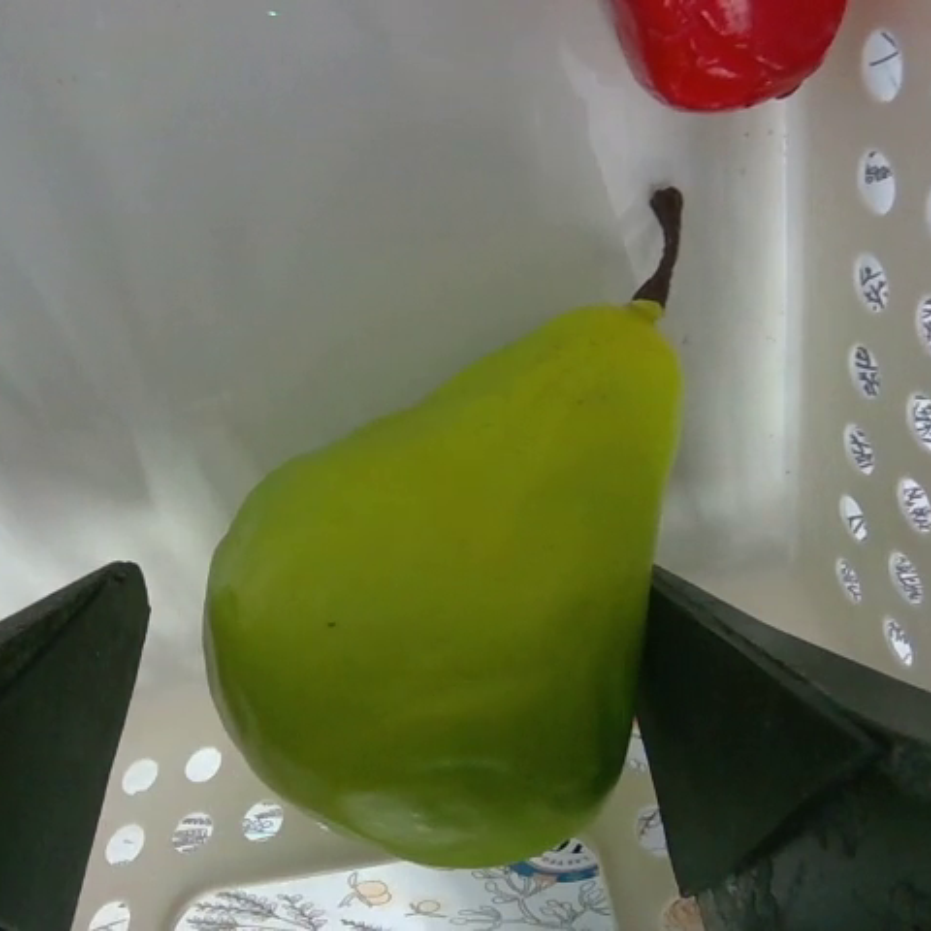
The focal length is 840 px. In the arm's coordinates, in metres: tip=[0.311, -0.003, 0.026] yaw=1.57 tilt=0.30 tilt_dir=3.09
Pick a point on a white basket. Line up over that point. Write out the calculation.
White basket: at (6, 260)
Where the gripper would land: (377, 578)
Offset right in the image ≈ -0.061 m
Offset up in the image ≈ 0.052 m
Image right, in the arm's axes = (cos(yaw), sin(yaw)) = (cos(1.57), sin(1.57)) = (0.001, 1.000)
Image up, in the arm's axes = (-sin(yaw), cos(yaw)) = (-1.000, 0.001)
Move = offset right * image right + offset up * image up = -0.061 * (0.001, 1.000) + 0.052 * (-1.000, 0.001) = (-0.052, -0.061) m
Goal = tip + move = (0.311, -0.003) + (-0.052, -0.061) = (0.259, -0.064) m
Length of the move = sqrt((-0.052)^2 + (-0.061)^2) = 0.080 m
Lined up already (within 0.02 m)? 0.080 >= 0.02, so no
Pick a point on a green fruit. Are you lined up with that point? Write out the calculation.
Green fruit: at (427, 606)
Where the gripper would land: (377, 578)
Offset right in the image ≈ 0.007 m
Offset up in the image ≈ 0.019 m (measured in the arm's xy plane; from this camera angle, the point appears below the landing spot)
Image right, in the arm's axes = (cos(yaw), sin(yaw)) = (cos(1.57), sin(1.57)) = (0.001, 1.000)
Image up, in the arm's axes = (-sin(yaw), cos(yaw)) = (-1.000, 0.001)
Move = offset right * image right + offset up * image up = 0.007 * (0.001, 1.000) + 0.019 * (-1.000, 0.001) = (-0.019, 0.007) m
Goal = tip + move = (0.311, -0.003) + (-0.019, 0.007) = (0.292, 0.004) m
Length of the move = sqrt((-0.019)^2 + 0.007^2) = 0.02025 m
Lined up (within 0.02 m)? 0.02025 >= 0.02, so no
